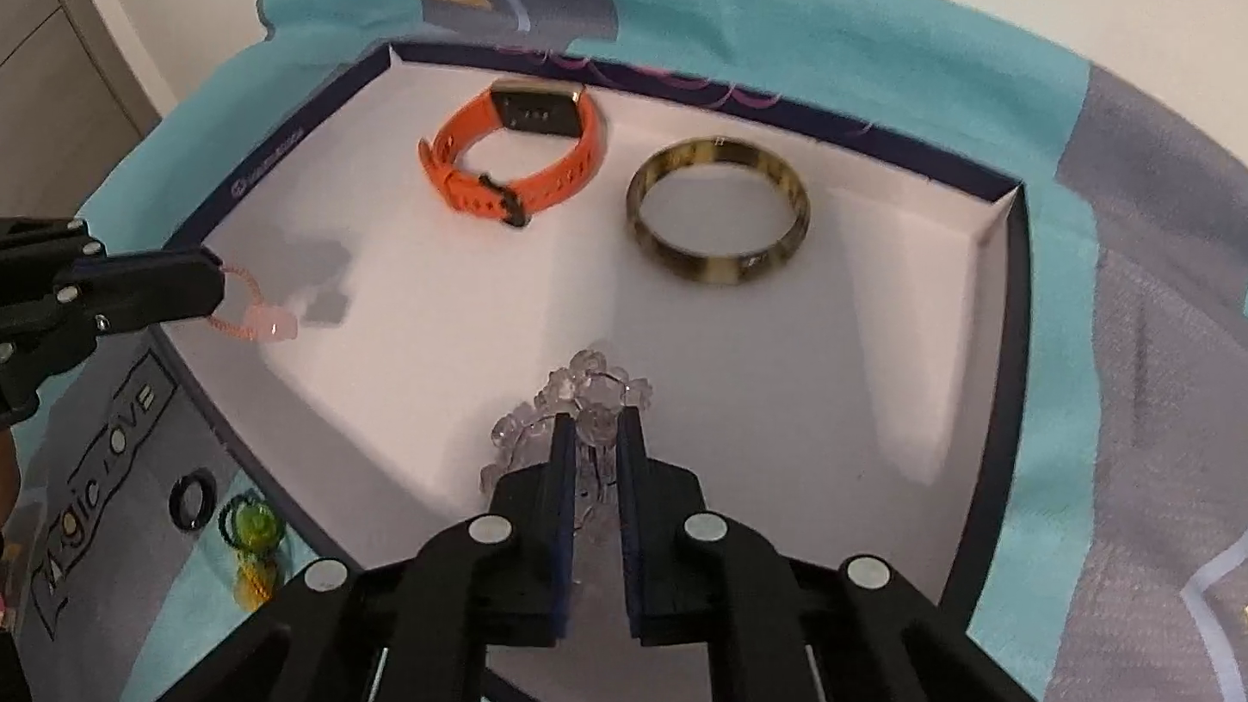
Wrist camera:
Q: gripper aperture needed for the orange watch? [cm]
A: about 6.7 centimeters
Q: Give me the depth of the orange watch. [cm]
A: about 20.7 centimeters
